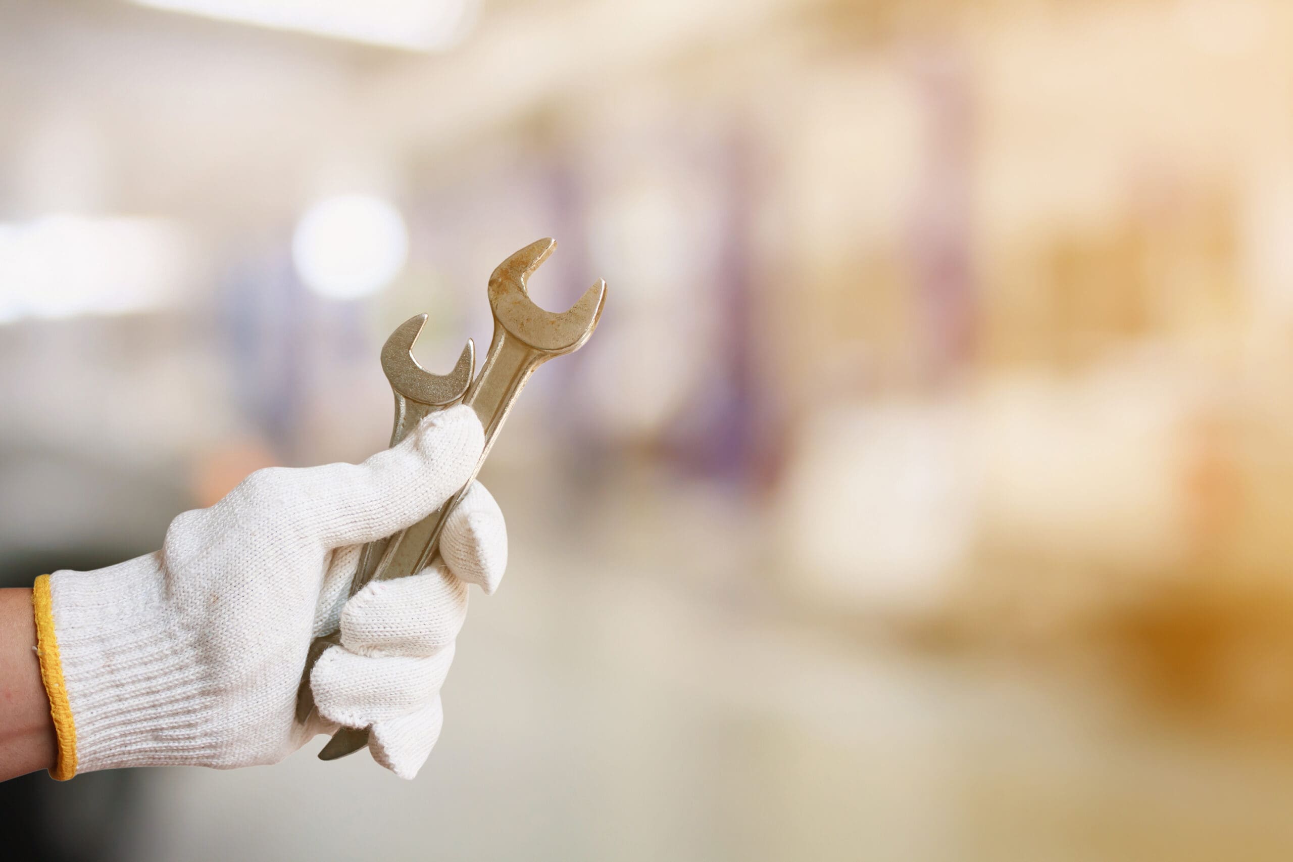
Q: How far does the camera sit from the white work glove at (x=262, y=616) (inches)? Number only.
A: 13.7
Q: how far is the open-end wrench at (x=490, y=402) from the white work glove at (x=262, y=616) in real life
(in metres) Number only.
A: 0.106
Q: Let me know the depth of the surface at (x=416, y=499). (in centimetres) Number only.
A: 35.6
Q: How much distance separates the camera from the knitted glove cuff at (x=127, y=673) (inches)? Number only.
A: 14.0
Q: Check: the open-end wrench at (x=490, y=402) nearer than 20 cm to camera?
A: no
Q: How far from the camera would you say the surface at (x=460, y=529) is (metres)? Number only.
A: 0.356
